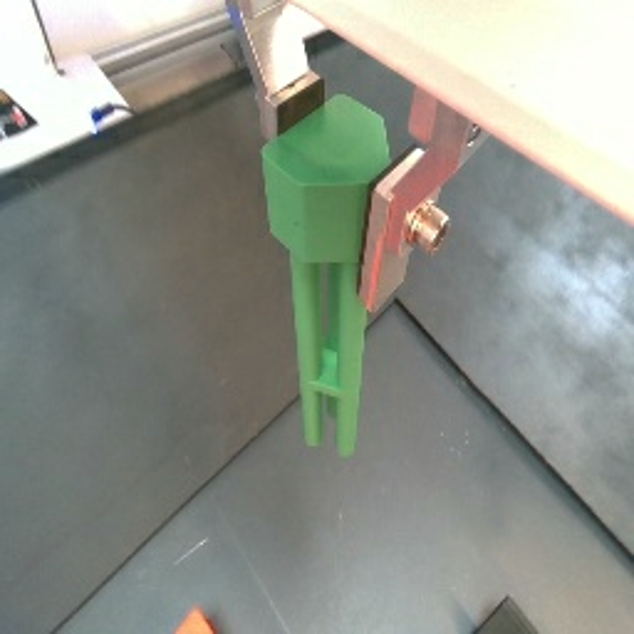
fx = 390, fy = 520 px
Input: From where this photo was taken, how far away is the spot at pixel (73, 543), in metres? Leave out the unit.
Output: 0.276
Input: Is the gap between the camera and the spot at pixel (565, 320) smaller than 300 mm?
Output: Nope
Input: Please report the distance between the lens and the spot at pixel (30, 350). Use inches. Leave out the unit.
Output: 10.0
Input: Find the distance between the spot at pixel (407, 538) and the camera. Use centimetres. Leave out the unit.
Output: 33.2
